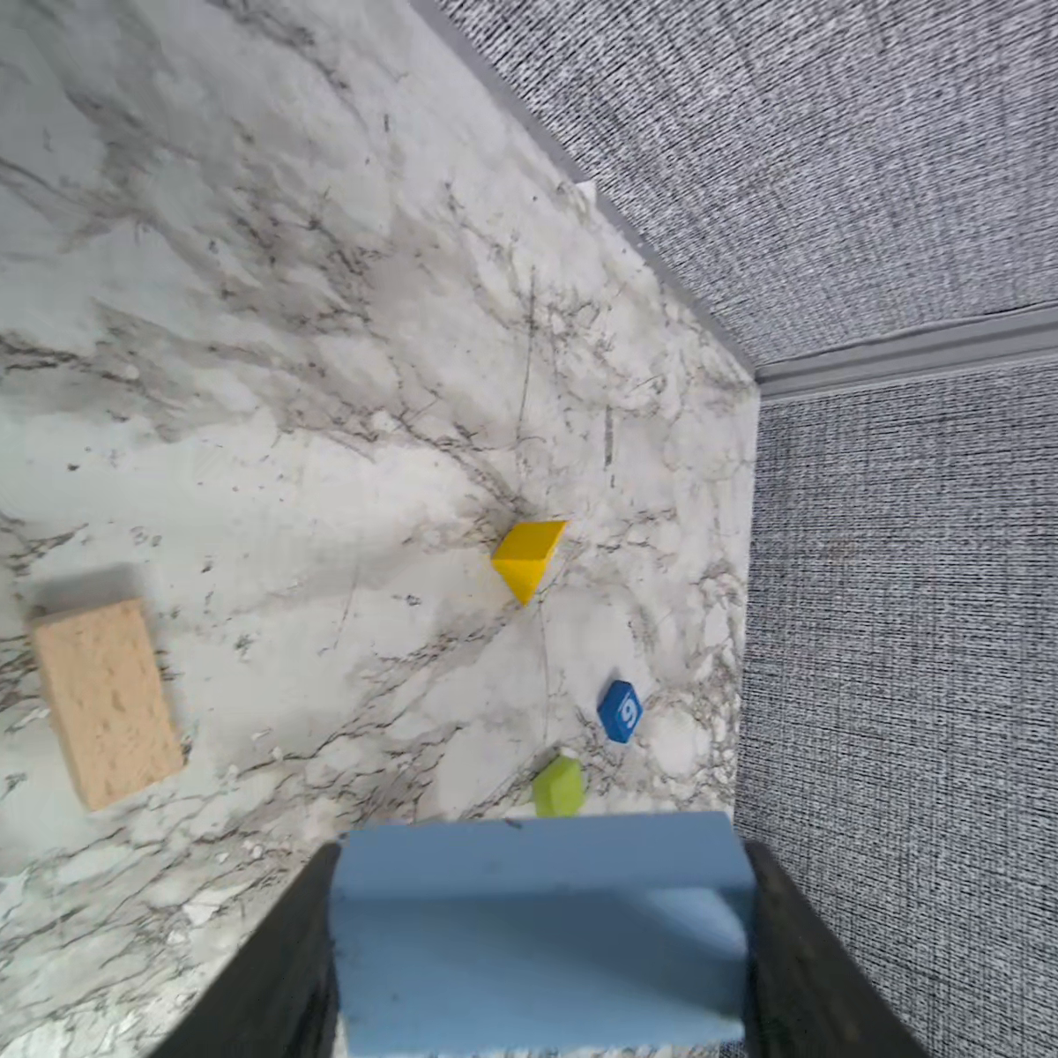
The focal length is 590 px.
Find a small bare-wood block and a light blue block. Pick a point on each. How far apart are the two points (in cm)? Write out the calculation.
Small bare-wood block: at (114, 725), depth: about 19.3 cm
Light blue block: at (537, 935), depth: about 8.2 cm
Difference in the image plane: about 13.7 cm
Depth difference = 19.3 - 8.2 = 11.1 cm
Straight-line distance = sqrt(difference in the image plane^2 + depth difference^2) = sqrt(13.7^2 + 11.1^2) = 17.6 cm
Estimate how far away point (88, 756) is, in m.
0.19
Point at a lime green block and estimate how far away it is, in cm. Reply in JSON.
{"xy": [561, 795], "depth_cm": 36.9}
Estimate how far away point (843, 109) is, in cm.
39.0
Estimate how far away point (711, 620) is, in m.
0.57
